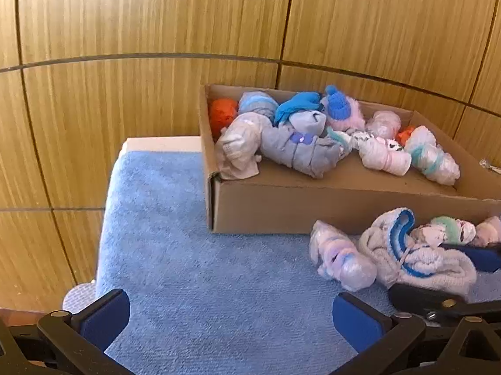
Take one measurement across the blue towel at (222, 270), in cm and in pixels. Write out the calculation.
Physical size ≈ 15.5 cm
Edges: (97, 275), (315, 267)
Size in pixels = √((315 − 97)² + (275 − 267)²) = 218 px
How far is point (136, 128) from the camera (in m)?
0.419
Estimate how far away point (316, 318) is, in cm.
19.8
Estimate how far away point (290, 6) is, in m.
0.330
